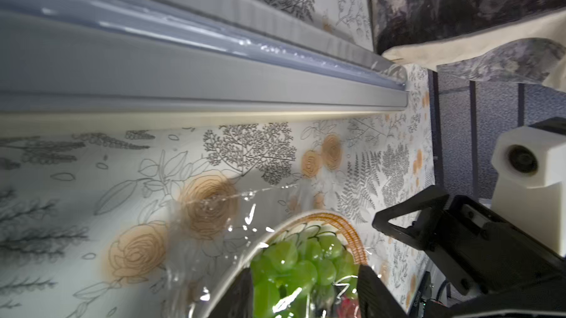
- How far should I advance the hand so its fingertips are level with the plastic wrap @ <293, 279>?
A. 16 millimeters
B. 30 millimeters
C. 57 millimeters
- B.
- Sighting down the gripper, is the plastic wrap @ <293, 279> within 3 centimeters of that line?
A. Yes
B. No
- B.
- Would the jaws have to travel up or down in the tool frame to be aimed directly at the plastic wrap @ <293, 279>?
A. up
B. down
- B.
